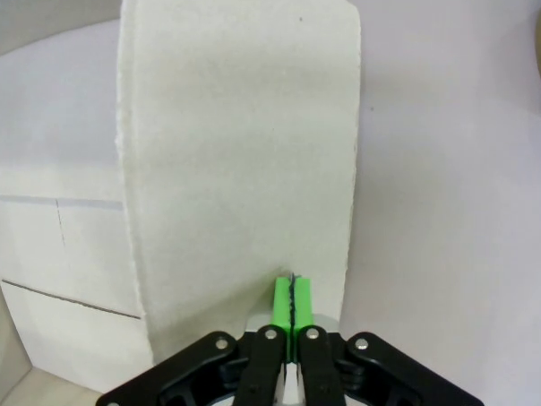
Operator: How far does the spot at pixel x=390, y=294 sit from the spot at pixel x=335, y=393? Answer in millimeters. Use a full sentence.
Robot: The vector from the spot at pixel x=335, y=393 to the spot at pixel x=390, y=294 has a length of 146 millimeters.
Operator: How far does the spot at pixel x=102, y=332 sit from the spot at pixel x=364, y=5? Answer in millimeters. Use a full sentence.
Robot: The vector from the spot at pixel x=364, y=5 to the spot at pixel x=102, y=332 has a length of 319 millimeters.
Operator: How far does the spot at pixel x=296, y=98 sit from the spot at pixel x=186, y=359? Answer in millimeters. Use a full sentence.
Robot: The vector from the spot at pixel x=186, y=359 to the spot at pixel x=296, y=98 has a length of 110 millimeters.
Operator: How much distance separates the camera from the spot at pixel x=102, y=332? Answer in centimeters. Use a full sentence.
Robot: From the viewpoint of this photo, the spot at pixel x=102, y=332 is 24.7 centimeters away.
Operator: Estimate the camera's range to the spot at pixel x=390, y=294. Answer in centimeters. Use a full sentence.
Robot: The spot at pixel x=390, y=294 has a depth from the camera of 20.6 centimeters.
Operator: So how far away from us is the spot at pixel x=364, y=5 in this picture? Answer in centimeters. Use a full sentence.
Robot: From where the picture was taken, the spot at pixel x=364, y=5 is about 16.1 centimeters away.
